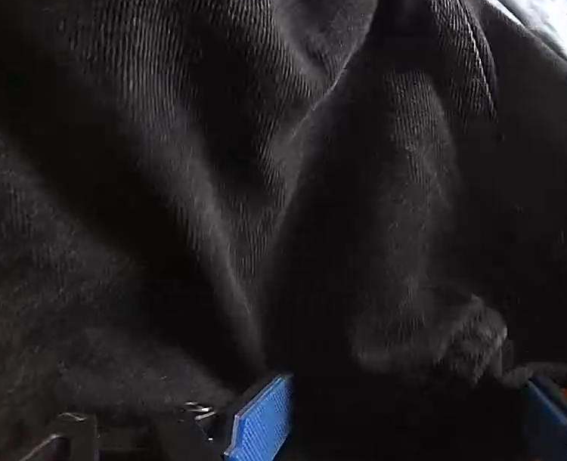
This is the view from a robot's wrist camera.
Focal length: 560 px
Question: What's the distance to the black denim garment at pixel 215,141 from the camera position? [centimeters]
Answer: About 14.1 centimeters.

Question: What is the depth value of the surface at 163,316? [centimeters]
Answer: Somewhere near 14.3 centimeters.

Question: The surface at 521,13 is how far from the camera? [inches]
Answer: Around 12.3 inches.

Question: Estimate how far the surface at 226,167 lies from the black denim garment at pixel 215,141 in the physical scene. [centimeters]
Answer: approx 0.7 centimeters

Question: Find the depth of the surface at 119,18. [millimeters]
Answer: The camera is 121 millimeters from the surface at 119,18.

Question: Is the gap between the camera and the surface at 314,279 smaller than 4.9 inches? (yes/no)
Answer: no

